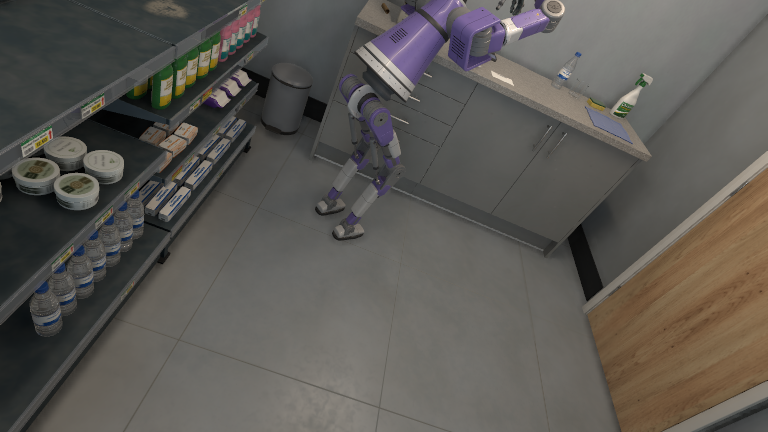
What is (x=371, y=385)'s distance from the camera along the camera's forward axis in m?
1.726

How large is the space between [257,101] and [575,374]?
2.520 meters

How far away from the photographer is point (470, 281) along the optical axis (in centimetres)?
240.6

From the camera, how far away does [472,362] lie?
78.96 inches

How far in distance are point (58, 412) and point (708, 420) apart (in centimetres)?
229.0

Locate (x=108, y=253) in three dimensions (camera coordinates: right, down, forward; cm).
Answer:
(-92.1, 12.5, 142.5)

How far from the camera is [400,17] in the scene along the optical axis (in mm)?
2161

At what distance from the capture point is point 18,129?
31.03 inches

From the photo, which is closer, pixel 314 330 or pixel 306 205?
pixel 314 330

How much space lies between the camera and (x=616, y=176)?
2.417 metres

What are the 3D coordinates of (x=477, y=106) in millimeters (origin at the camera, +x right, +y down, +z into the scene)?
(498, -583, 2272)

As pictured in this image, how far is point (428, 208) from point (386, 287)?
789 mm

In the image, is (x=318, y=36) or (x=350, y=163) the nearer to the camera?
(x=350, y=163)

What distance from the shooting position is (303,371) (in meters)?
1.657

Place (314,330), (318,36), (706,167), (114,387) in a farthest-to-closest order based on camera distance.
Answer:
(318,36) > (706,167) > (314,330) > (114,387)

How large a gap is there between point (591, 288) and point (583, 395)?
2.575 ft

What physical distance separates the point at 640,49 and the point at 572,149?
718mm

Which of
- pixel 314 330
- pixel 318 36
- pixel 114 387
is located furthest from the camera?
pixel 318 36

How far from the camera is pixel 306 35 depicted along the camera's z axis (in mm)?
2628

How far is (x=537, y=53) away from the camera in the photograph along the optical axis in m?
2.511

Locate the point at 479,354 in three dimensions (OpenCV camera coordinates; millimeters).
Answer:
(460, 668, 2056)

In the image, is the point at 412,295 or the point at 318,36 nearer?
the point at 412,295

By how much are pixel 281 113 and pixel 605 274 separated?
7.301 ft
